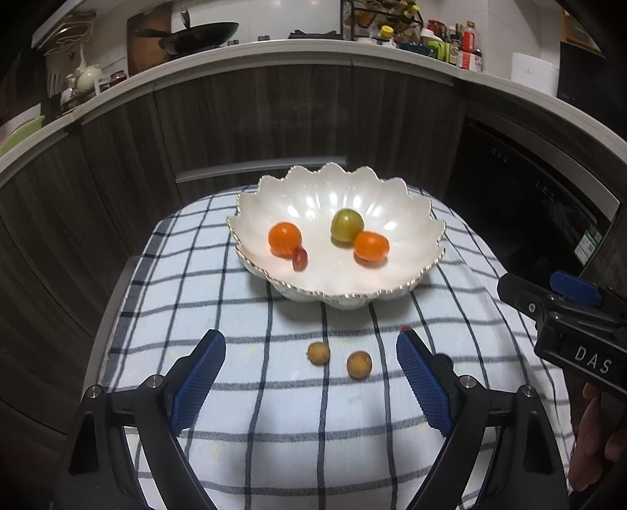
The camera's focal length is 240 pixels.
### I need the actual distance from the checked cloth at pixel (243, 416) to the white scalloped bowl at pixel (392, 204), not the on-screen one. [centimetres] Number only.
35.5

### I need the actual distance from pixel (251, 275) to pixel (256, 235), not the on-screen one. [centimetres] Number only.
5.6

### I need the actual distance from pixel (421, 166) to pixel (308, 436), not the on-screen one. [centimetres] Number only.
86.5

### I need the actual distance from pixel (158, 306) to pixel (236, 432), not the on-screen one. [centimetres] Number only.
18.7

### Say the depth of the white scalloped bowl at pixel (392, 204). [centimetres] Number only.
36.4

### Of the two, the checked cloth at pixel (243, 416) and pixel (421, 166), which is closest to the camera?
checked cloth at pixel (243, 416)

